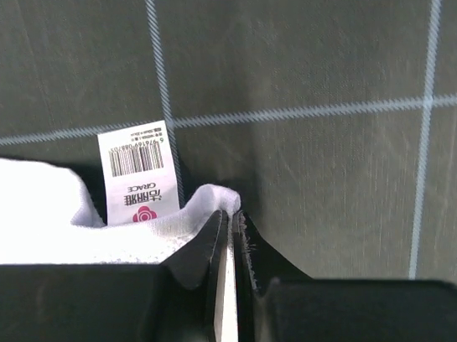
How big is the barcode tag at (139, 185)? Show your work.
Physical size ≈ 4.4 cm
Edge pixels: (132, 127), (144, 220)
Size in pixels = √((144 − 132)² + (220 − 127)²) = 94 px
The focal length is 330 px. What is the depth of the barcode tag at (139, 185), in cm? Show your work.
Distance = focal length × physical size / size in pixels = 330 × 4.4 / 94 = 15.4 cm
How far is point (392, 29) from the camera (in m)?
0.120
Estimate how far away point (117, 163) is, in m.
0.148
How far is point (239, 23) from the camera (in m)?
0.124
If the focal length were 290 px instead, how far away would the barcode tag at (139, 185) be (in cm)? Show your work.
Distance = focal length × physical size / size in pixels = 290 × 4.4 / 94 = 13.6 cm
